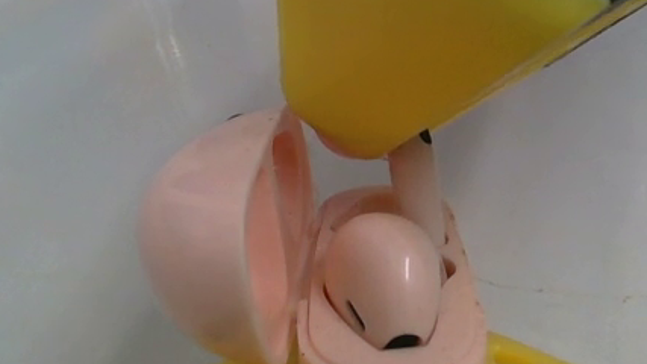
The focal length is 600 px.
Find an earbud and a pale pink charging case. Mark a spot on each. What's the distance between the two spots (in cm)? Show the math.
Earbud: at (381, 275), depth: about 6.5 cm
Pale pink charging case: at (234, 229), depth: about 6.0 cm
Gap in the image plane: about 1.6 cm
Depth gap = 6.5 - 6.0 = 0.5 cm
Total distance = sqrt(gap in the image plane^2 + depth gap^2) = sqrt(1.6^2 + 0.5^2) = 1.7 cm
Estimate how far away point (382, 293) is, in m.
0.064
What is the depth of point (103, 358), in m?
0.167
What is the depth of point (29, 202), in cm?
22.0
